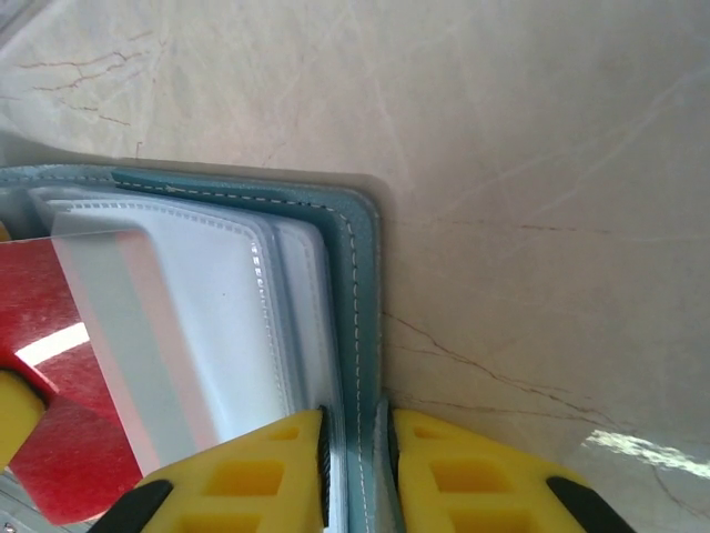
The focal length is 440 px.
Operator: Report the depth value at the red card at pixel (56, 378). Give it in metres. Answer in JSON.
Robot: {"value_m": 0.103}
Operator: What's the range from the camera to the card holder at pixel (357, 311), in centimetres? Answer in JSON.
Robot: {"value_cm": 7.8}
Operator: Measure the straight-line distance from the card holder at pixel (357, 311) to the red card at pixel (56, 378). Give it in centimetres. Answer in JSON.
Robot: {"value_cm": 7.8}
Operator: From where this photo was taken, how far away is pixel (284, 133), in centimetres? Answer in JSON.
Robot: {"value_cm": 7.0}
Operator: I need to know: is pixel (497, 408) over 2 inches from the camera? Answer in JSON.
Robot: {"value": true}
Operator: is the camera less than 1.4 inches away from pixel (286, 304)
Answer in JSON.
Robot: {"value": false}
